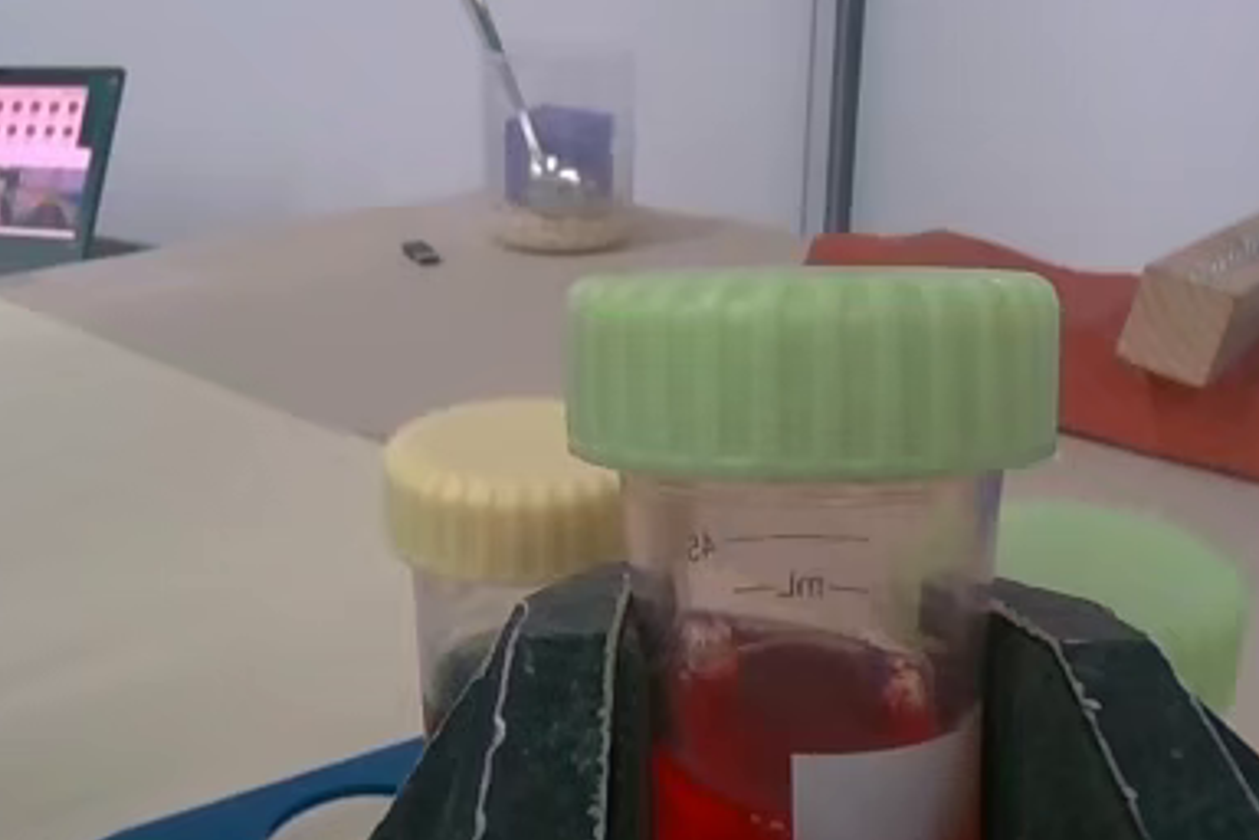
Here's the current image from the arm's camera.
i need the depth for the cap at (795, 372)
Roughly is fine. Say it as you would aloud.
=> seven centimetres
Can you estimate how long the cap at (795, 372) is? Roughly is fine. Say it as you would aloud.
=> three centimetres
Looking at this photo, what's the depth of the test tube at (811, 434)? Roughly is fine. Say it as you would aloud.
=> seven centimetres
